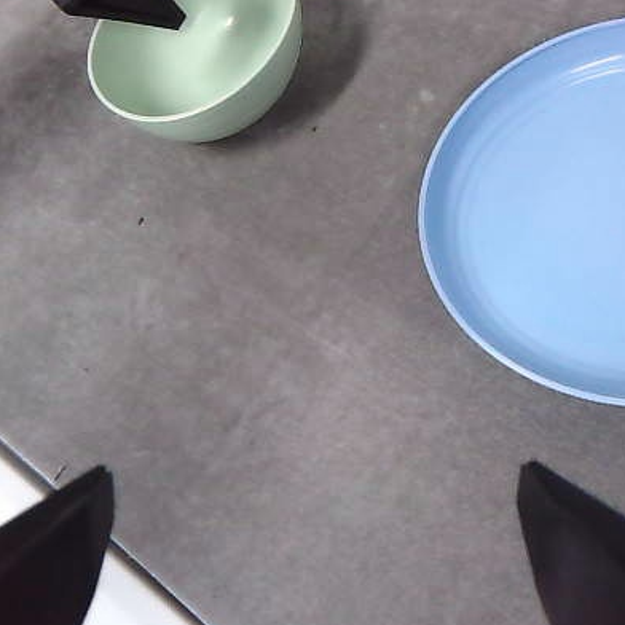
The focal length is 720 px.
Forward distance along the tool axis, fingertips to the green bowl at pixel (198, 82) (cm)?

39.2

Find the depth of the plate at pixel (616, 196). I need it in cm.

35.3

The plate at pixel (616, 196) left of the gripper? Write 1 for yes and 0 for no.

0

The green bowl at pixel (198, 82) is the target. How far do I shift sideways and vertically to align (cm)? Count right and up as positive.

-7.7, 4.4

